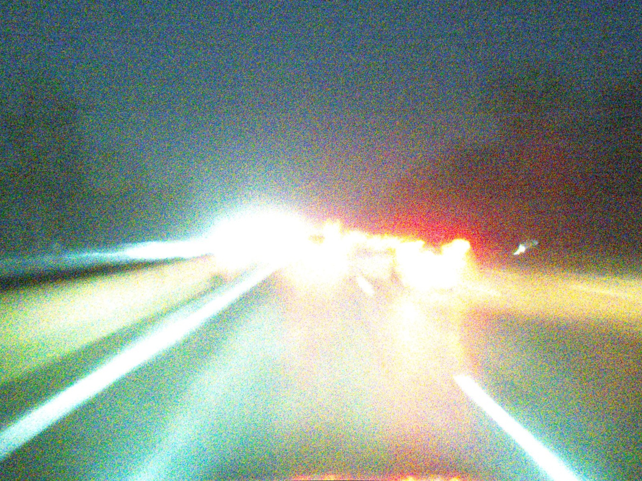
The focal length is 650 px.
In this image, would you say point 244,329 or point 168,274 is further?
point 168,274

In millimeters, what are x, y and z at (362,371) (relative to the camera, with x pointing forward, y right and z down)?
(7522, 481, 1452)

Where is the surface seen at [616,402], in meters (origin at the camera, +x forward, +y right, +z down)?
(6.17, 2.84, 1.49)

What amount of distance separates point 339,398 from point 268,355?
7.87 ft

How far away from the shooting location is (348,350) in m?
8.89

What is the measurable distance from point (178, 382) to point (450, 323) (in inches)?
247

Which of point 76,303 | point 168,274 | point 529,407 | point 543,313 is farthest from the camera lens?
point 168,274

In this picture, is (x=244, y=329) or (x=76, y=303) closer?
(x=76, y=303)

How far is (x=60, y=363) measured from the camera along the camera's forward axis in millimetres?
7999

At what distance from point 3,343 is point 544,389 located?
5.74 m

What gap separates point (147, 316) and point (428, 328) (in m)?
5.21

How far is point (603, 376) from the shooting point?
7.18 m

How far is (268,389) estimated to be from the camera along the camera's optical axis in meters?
6.55

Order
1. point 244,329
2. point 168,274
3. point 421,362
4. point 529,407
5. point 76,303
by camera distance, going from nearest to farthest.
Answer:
point 529,407
point 421,362
point 76,303
point 244,329
point 168,274

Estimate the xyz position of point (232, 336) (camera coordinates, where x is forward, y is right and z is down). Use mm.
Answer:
(9871, -1342, 1385)

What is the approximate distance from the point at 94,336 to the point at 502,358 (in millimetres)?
5714

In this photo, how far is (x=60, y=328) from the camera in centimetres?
861

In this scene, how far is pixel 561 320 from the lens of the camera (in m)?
12.3

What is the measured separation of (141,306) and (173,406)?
21.9 feet

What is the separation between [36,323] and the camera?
25.9 ft

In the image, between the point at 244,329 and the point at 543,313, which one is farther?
the point at 543,313

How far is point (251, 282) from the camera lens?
74.0 feet

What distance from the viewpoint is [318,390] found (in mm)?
6618
